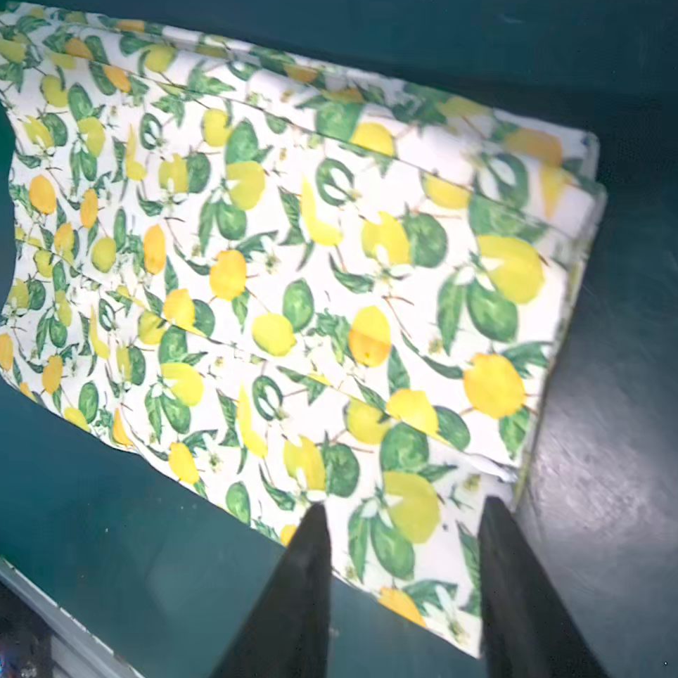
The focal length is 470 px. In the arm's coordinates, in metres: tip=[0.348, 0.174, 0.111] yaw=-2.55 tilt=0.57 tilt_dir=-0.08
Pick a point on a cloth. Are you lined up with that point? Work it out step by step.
Cloth: at (304, 241)
Going straight down, the gripper lands at: (505, 410)
Gap right in the image: about -0.084 m
Gap up in the image: about 0.051 m
Image right, in the arm's axes = (cos(yaw), sin(yaw)) = (cos(-2.55), sin(-2.55)) = (-0.830, -0.558)
Image up, in the arm's axes = (-sin(yaw), cos(yaw)) = (0.558, -0.830)
Move = gap right * image right + gap up * image up = -0.084 * (-0.830, -0.558) + 0.051 * (0.558, -0.830) = (0.098, 0.005) m
Target = tip + move = (0.348, 0.174) + (0.098, 0.005) = (0.446, 0.179) m
Length of the move = sqrt(0.098^2 + 0.005^2) = 0.098 m
Lined up (within 0.02 m)? 0.098 >= 0.02, so no
